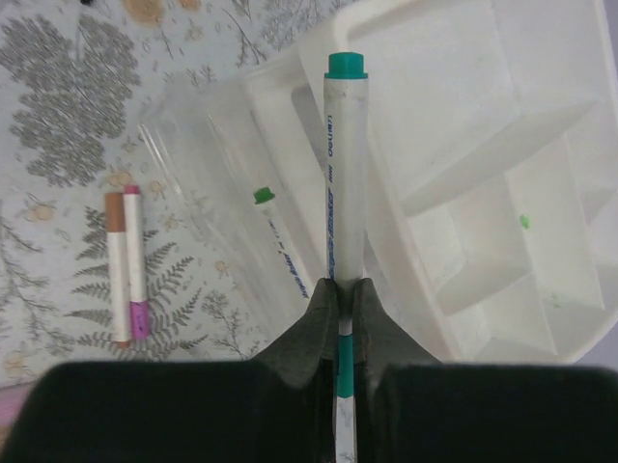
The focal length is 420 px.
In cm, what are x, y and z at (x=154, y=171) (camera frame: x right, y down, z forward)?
(-12.7, -5.0, 36.0)

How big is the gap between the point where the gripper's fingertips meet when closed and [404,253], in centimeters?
7.2

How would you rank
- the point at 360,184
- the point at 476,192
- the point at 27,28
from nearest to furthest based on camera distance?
the point at 360,184, the point at 476,192, the point at 27,28

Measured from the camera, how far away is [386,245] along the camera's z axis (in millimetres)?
219

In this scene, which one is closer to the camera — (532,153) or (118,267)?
(532,153)

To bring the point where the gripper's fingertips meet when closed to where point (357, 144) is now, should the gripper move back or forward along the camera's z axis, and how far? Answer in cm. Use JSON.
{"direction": "back", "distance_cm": 2.7}

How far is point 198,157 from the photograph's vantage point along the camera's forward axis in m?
0.378

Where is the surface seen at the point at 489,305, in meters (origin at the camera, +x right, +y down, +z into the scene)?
(0.119, 0.049, 0.265)

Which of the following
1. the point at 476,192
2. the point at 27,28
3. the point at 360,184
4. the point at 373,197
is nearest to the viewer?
the point at 360,184

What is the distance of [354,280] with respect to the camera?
135mm

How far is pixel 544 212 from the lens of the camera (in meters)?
0.258

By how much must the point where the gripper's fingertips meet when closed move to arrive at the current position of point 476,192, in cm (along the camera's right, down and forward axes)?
(8.1, -4.2, 7.9)

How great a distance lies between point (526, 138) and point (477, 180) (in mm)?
60

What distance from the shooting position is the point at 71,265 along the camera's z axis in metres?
0.332

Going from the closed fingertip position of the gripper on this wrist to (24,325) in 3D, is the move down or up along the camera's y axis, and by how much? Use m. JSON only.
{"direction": "down", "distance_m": 0.048}

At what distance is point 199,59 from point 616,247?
0.366 m

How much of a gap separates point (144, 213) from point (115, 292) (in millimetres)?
67

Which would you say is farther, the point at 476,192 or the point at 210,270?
the point at 210,270

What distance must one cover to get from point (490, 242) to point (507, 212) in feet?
0.086

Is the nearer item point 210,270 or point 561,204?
point 561,204

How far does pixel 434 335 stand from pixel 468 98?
0.490 feet

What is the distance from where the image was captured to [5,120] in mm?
309

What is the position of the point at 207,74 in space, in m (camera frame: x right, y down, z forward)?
(-0.089, -0.139, 0.380)

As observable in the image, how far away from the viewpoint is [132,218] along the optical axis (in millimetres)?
344

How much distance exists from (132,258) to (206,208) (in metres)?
0.074

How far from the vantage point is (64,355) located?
331 millimetres

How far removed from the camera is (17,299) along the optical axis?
316 millimetres
